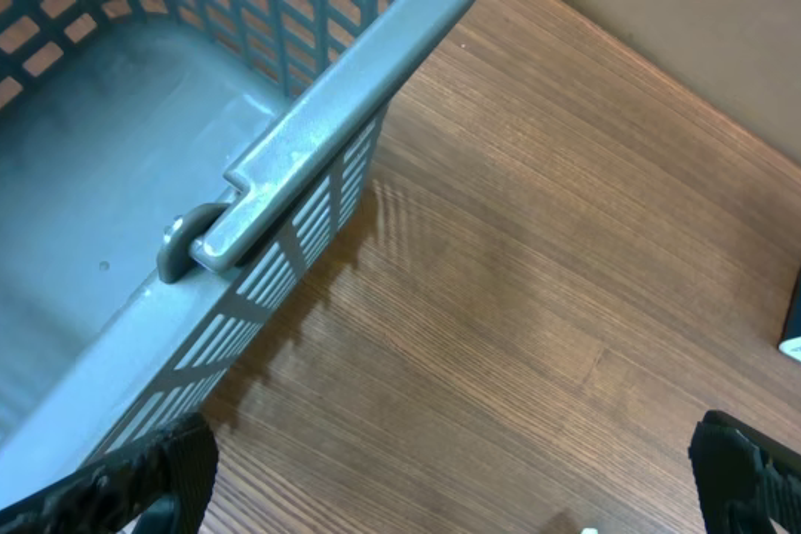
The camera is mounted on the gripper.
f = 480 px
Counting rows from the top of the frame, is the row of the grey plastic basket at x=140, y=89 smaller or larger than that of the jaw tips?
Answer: smaller
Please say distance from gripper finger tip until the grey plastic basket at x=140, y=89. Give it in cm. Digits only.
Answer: 39.6
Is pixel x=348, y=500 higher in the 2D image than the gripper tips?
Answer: no
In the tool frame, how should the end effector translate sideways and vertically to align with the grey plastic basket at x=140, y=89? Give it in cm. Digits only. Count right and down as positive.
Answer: [-24.0, -3.5]
